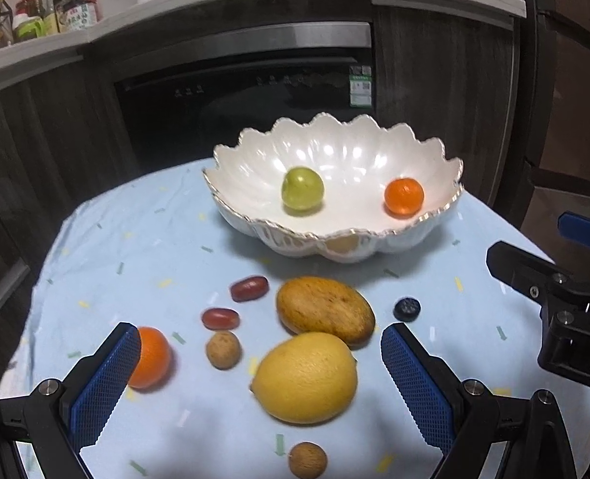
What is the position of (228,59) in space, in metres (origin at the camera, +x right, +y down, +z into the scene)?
(-0.124, -0.364, 0.509)

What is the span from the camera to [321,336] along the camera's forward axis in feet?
0.535

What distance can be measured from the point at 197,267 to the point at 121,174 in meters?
0.575

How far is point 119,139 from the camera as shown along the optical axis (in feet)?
2.069

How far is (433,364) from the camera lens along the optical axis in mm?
80

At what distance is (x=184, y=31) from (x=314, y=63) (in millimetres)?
277

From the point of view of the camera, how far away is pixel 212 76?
533 millimetres

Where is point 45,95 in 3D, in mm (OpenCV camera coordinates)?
(-496, -301, 386)

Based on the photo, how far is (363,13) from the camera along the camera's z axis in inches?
16.63

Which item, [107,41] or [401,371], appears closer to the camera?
[401,371]

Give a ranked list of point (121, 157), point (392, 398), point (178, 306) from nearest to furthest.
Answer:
point (392, 398) → point (178, 306) → point (121, 157)

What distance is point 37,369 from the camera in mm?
170

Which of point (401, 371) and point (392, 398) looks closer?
point (401, 371)

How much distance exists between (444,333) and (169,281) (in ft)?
0.817

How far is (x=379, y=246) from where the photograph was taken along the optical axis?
0.229m

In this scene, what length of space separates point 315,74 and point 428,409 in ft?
1.901

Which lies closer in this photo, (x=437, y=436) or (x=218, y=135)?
(x=437, y=436)

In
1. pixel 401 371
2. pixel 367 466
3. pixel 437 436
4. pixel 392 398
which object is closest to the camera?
pixel 437 436

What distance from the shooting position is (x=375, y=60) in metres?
0.483

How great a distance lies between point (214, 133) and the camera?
0.622m

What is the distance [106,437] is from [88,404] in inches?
5.68

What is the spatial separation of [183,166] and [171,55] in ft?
0.914

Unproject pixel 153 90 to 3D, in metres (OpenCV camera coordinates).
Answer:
(-0.312, -0.343, 0.557)
